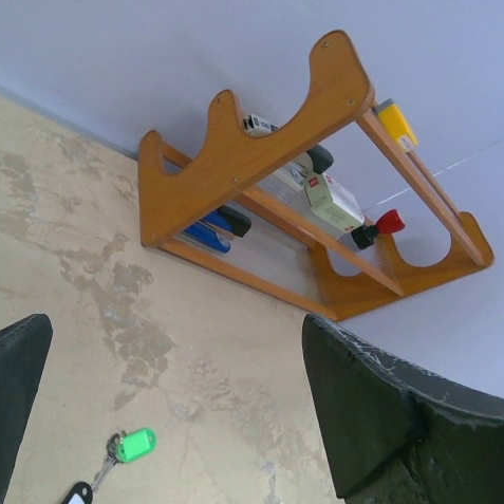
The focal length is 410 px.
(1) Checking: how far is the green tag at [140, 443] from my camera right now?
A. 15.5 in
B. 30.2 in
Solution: A
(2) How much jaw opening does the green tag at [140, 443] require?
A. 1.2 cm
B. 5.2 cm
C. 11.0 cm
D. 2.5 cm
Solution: D
